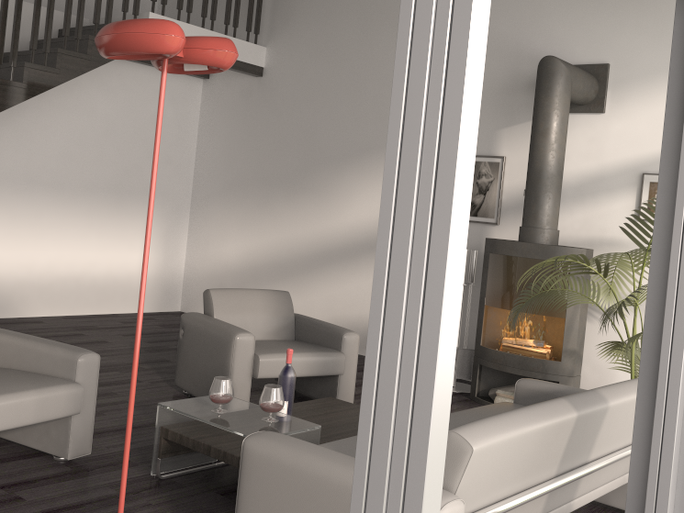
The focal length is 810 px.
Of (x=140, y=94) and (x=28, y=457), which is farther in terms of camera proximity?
(x=140, y=94)

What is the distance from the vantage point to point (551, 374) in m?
5.73

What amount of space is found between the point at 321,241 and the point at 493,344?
238cm

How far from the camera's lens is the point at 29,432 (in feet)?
13.4

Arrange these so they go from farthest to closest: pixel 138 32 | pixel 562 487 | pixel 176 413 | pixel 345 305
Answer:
1. pixel 345 305
2. pixel 176 413
3. pixel 562 487
4. pixel 138 32

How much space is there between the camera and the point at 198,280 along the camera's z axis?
9.28 metres

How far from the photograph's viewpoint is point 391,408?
1.41 meters

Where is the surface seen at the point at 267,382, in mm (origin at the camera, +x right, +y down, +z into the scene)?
(-555, 940, 6177)

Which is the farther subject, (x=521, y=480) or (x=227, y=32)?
(x=227, y=32)

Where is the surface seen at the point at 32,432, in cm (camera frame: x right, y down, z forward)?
(-151, 86, 407)

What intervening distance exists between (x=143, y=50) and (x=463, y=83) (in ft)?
3.70

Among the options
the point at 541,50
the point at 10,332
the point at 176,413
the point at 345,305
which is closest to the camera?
the point at 176,413

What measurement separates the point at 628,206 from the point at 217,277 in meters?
4.69

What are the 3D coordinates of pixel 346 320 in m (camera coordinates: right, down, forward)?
(0.05, 0.61, 7.85)

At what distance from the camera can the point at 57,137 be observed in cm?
808

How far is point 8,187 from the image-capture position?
25.5 ft

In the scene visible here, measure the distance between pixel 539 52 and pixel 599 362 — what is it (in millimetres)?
2533

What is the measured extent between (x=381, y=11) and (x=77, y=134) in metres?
3.28

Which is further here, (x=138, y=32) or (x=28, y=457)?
(x=28, y=457)

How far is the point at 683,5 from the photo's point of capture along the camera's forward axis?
2.64 metres

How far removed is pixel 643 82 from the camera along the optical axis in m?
6.00

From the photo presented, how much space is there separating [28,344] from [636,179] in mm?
4348

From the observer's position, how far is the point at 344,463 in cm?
259
